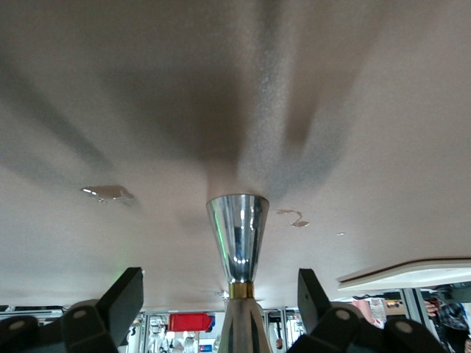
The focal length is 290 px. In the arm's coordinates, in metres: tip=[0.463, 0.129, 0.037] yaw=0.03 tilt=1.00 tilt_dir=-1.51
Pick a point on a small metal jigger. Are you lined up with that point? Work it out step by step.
Small metal jigger: at (238, 216)
Spot straight below the gripper: (219, 287)
Gap right in the image ~ 0.013 m
Gap up in the image ~ 0.013 m
Image right, in the arm's axes = (cos(yaw), sin(yaw)) = (cos(0.03), sin(0.03)) = (1.000, 0.030)
Image up, in the arm's axes = (-sin(yaw), cos(yaw)) = (-0.030, 1.000)
Move = gap right * image right + gap up * image up = 0.013 * (1.000, 0.030) + 0.013 * (-0.030, 1.000) = (0.013, 0.013) m
Target = tip + move = (0.463, 0.129) + (0.013, 0.013) = (0.476, 0.142) m
Distance to move = sqrt(0.013**2 + 0.013**2) = 0.018 m
Lined up (within 0.02 m)? 0.018 < 0.02, so yes
